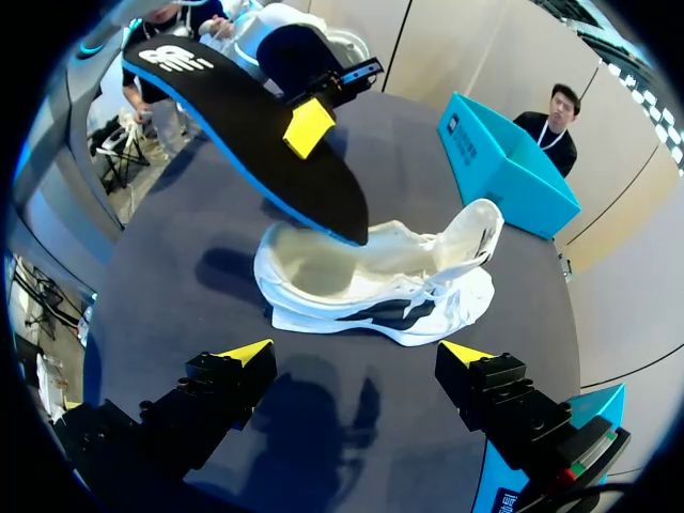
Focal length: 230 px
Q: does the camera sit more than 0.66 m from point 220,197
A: no
